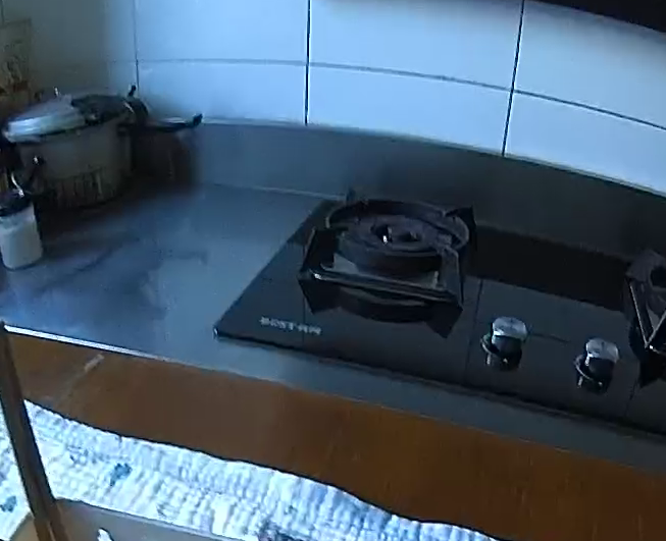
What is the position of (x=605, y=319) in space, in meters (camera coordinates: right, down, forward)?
(0.358, 0.049, 0.779)

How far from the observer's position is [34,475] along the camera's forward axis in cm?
26.8

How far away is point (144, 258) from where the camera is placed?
0.873 meters

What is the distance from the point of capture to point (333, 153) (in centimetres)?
105.6

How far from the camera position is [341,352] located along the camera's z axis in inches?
26.69

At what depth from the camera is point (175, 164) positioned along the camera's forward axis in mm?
1141

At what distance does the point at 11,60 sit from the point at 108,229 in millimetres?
491

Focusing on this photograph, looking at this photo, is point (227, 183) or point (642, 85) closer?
point (642, 85)

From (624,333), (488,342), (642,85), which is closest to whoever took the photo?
(488,342)

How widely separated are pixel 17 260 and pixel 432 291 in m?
0.595

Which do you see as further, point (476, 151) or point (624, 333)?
point (476, 151)

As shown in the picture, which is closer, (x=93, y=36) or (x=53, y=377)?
(x=53, y=377)

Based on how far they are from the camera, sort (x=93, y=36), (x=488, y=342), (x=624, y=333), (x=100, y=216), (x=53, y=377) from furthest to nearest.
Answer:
(x=93, y=36)
(x=100, y=216)
(x=624, y=333)
(x=488, y=342)
(x=53, y=377)

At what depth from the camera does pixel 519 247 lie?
0.950 metres

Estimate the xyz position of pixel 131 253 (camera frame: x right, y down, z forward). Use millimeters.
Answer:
(-291, -35, 891)

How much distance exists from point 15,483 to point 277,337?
12.77 inches

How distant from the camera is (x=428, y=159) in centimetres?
101.3

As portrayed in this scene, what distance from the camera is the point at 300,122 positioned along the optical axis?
107.5cm

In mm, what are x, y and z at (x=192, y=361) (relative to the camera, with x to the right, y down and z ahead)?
(-150, 94, 655)

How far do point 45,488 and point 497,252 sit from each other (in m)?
0.770

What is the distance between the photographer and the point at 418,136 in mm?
1025

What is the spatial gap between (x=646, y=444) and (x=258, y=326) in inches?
17.42

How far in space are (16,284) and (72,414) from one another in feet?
1.144
